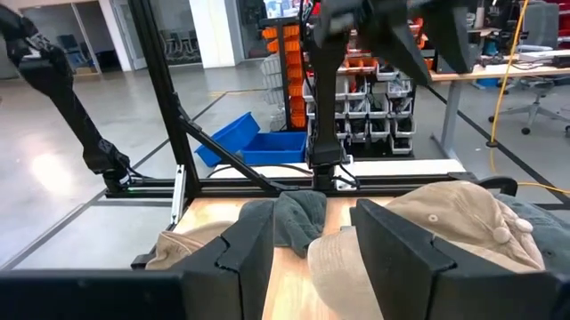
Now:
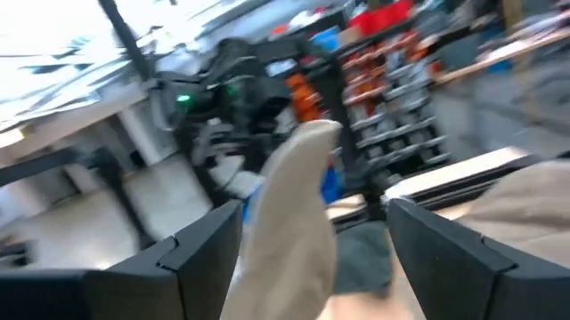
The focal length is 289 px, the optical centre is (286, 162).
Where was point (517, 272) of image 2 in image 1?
on the gripper
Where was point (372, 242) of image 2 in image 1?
[309, 207]
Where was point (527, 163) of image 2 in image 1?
[464, 177]
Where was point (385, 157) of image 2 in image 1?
[355, 135]
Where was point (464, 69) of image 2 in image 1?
[451, 75]
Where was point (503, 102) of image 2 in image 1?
[477, 117]
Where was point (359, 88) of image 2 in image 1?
[353, 60]
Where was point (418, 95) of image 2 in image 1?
[405, 85]
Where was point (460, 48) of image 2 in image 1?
hidden
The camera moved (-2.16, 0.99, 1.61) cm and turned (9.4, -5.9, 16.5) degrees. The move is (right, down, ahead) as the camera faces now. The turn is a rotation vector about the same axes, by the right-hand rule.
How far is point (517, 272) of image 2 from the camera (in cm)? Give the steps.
In image 1: it moves with the camera, so can't triangulate
Estimated depth ≈ 5.6 cm
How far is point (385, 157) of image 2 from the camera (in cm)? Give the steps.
In image 1: (355, 135)
Lens distortion: small
Corrected for the turn = (355, 135) rotated by (-9.4, 5.9, -16.5) degrees = (382, 159)
Shift in x = 382 - 385 = -3 px, too small to triangulate
Estimated depth ≈ 227.3 cm
